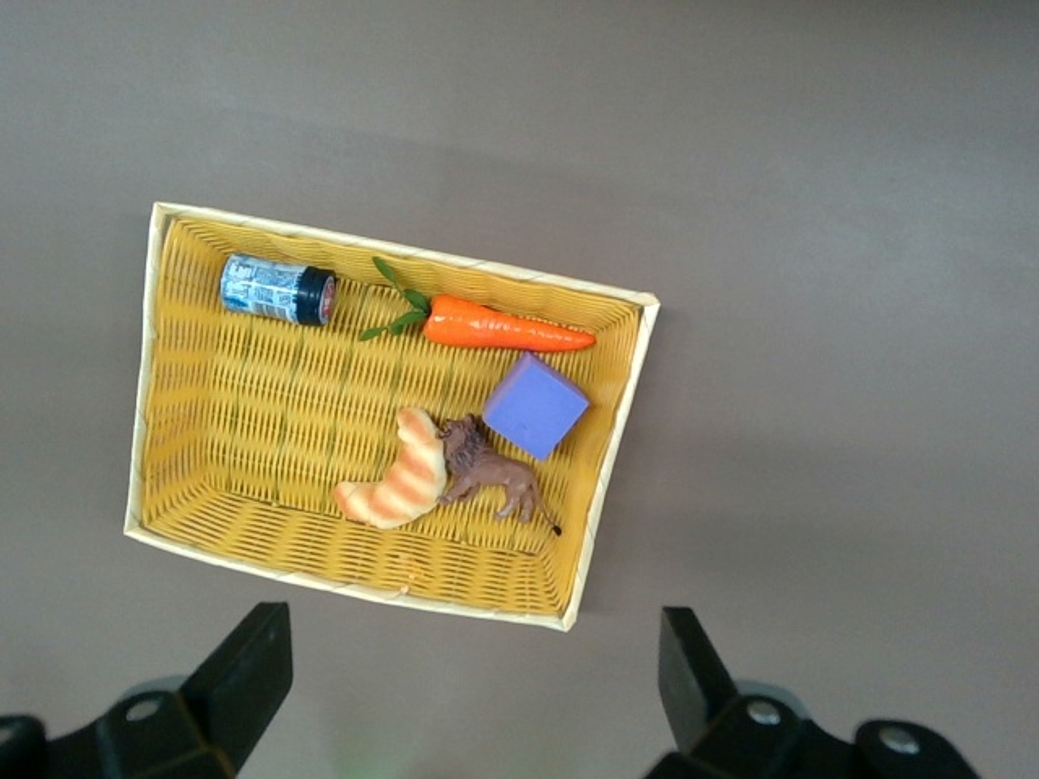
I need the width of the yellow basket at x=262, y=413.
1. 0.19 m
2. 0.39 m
2

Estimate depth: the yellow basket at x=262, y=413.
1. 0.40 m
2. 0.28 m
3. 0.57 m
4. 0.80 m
3

